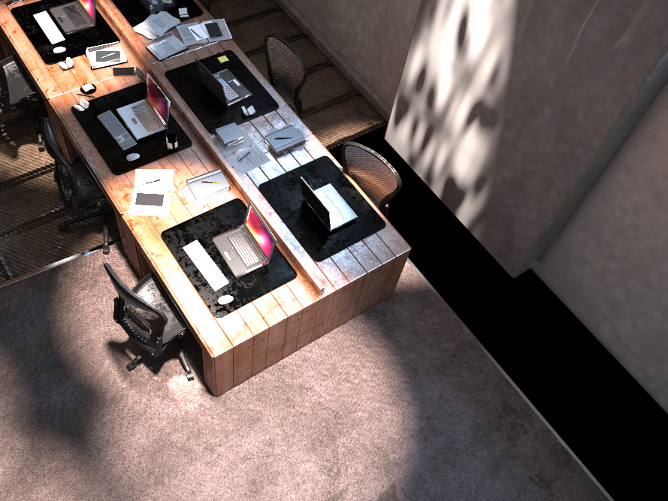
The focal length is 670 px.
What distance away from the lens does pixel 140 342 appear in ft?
15.6

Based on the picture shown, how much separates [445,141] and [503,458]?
105 inches

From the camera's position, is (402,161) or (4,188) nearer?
(4,188)

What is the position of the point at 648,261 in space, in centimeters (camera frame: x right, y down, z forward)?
(234, 8, 496)

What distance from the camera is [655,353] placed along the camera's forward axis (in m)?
5.30

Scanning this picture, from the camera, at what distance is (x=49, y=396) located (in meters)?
4.90

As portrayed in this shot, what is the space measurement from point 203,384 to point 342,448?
3.81ft

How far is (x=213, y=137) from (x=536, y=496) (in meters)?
3.78

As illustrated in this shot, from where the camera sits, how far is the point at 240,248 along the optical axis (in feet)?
16.2

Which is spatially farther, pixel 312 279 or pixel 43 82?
pixel 43 82

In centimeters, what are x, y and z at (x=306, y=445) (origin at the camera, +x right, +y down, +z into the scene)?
(-20, 144, 494)

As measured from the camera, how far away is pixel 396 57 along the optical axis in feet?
21.1

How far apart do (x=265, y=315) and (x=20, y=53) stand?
3300 mm

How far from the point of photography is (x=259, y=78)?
597cm

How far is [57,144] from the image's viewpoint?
5212 mm

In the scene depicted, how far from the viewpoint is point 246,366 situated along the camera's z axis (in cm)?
492

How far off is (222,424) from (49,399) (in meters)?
1.27

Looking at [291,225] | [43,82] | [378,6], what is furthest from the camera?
[378,6]

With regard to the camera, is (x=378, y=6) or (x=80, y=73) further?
(x=378, y=6)

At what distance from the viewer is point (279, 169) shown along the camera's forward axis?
17.8ft

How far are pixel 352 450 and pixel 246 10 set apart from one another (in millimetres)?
5136

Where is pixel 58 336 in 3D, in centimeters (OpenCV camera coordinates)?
(-213, 67, 516)

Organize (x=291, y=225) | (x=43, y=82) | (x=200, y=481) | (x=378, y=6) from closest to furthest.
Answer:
(x=200, y=481)
(x=291, y=225)
(x=43, y=82)
(x=378, y=6)
